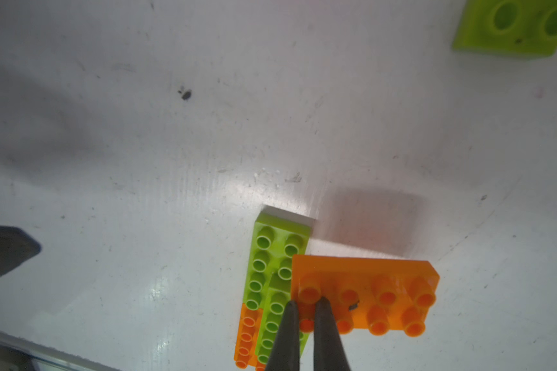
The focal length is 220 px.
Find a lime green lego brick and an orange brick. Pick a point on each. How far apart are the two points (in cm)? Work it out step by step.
Lime green lego brick: pixel (518, 18), depth ≈ 7.4 cm
Orange brick: pixel (386, 289), depth ≈ 8.9 cm
Offset across the image ≈ 10.1 cm
Depth offset = 8.9 - 7.4 = 1.5 cm
Distance = sqrt(offset across the image^2 + depth offset^2) = sqrt(10.1^2 + 1.5^2) = 10.2 cm
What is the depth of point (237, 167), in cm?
12.1
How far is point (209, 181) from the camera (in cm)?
12.7
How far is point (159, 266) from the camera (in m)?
0.158
